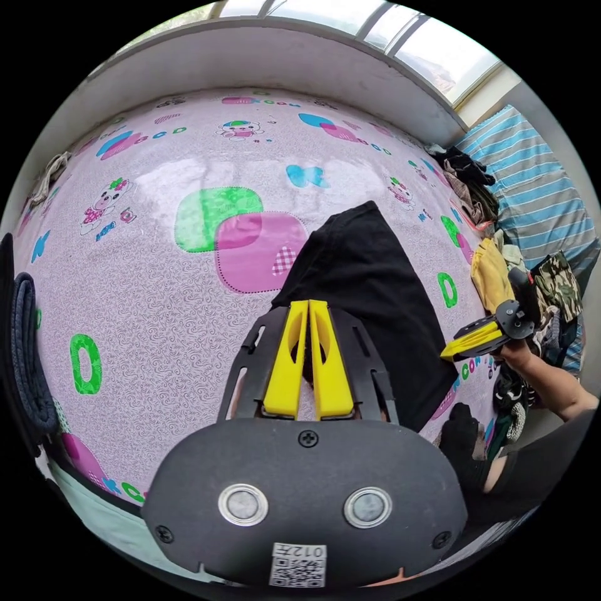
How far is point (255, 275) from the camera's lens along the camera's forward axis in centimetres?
19.8

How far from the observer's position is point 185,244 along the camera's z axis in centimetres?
18.1

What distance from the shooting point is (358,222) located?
0.247m

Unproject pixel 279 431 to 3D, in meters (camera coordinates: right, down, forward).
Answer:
(-0.007, 0.041, 0.048)

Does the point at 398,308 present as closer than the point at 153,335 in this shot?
No

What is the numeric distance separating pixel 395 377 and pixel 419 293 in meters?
0.139

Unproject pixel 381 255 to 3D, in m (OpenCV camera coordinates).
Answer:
(0.119, -0.073, 0.241)

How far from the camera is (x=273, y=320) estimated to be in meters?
0.103

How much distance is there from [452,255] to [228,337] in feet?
1.792

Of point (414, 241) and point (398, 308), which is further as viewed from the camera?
point (414, 241)

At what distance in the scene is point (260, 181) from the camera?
0.781 ft

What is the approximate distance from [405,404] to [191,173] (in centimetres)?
48.5

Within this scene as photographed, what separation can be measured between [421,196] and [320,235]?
0.440 m

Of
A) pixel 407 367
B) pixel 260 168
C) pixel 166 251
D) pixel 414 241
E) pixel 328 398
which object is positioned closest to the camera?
pixel 328 398

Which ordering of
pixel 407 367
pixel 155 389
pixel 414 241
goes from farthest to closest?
pixel 414 241, pixel 407 367, pixel 155 389

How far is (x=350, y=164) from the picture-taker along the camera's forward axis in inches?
12.81

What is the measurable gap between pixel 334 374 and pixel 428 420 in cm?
28.3

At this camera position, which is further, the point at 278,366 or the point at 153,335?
the point at 153,335

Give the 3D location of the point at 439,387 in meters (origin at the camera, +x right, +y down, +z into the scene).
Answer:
(0.228, 0.136, 0.220)

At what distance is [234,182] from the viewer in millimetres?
225

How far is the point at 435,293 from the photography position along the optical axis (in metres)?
0.289

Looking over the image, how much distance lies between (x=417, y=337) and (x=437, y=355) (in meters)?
0.063

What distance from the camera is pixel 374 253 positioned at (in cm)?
23.7
